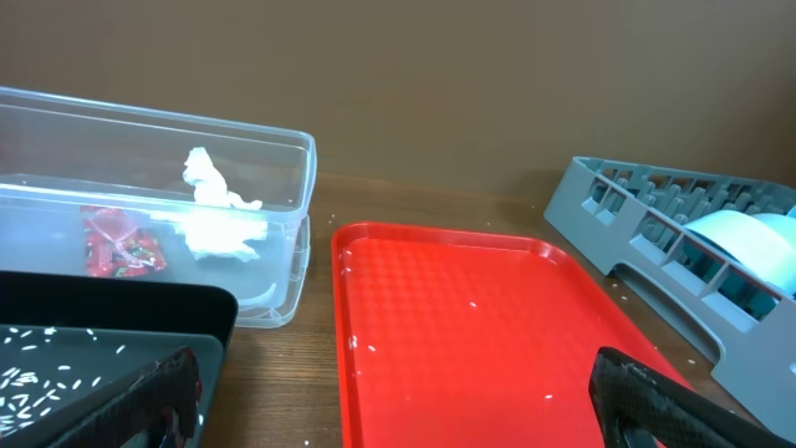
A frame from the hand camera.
forward fingertip travel left to the white tissue @ x=217, y=234: 178mm
